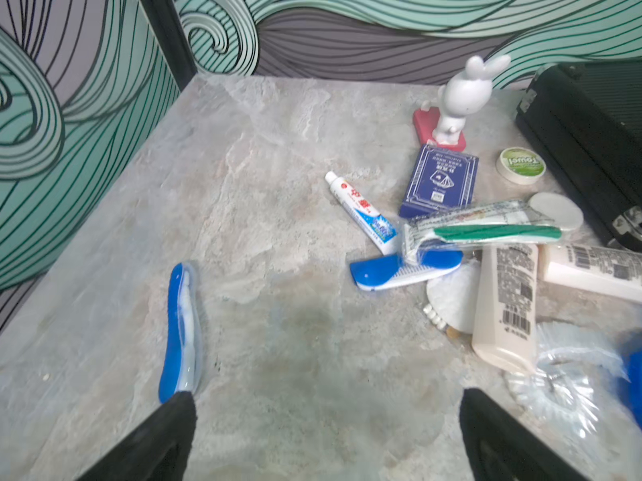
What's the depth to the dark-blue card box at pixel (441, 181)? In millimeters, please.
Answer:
267 mm from the camera.
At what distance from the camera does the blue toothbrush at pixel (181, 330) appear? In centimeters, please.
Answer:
The camera is 20.7 cm from the blue toothbrush at pixel (181, 330).
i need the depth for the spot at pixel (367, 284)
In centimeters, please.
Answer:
22.0 cm or so.
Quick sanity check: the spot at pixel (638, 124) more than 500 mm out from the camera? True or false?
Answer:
false
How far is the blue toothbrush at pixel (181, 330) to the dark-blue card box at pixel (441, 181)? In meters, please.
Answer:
That's roughly 0.262 m.
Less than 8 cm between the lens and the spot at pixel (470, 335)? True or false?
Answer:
false
